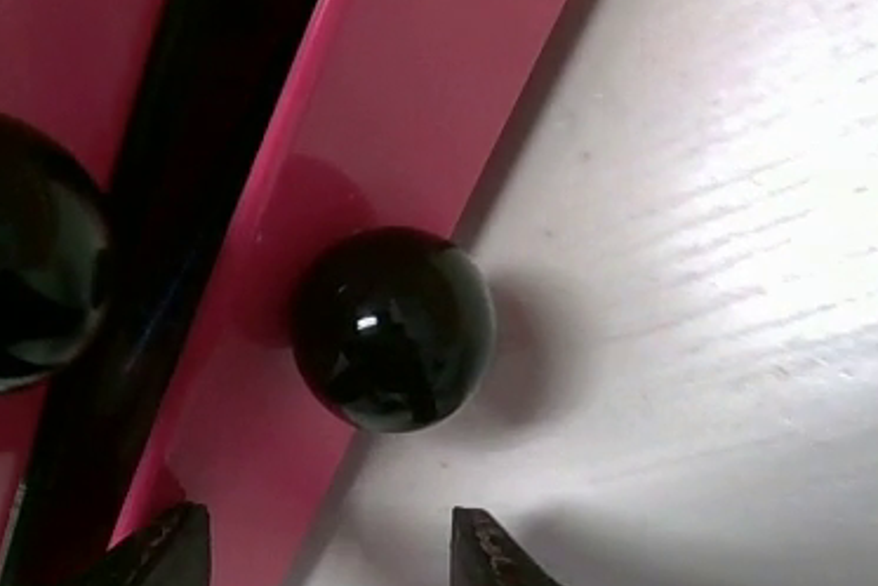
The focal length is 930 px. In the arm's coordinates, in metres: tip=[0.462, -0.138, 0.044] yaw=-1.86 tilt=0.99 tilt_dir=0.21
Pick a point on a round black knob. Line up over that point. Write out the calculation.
Round black knob: pixel (394, 328)
Going straight down, the gripper lands at: (435, 502)
Offset right in the image ≈ 0.023 m (measured parallel to the ground, though from here the point appears left of the landing spot)
Offset up in the image ≈ 0.030 m
Image right, in the arm's axes = (cos(yaw), sin(yaw)) = (cos(-1.86), sin(-1.86)) = (-0.285, -0.958)
Image up, in the arm's axes = (-sin(yaw), cos(yaw)) = (0.958, -0.285)
Move = offset right · image right + offset up · image up = 0.023 · (-0.285, -0.958) + 0.030 · (0.958, -0.285) = (0.022, -0.031) m
New position = tip + move = (0.462, -0.138) + (0.022, -0.031) = (0.484, -0.169) m
Distance to move = √(0.022² + (-0.031)²) = 0.038 m
Lined up before the move (within 0.02 m)? 0.038 ≥ 0.02, so no
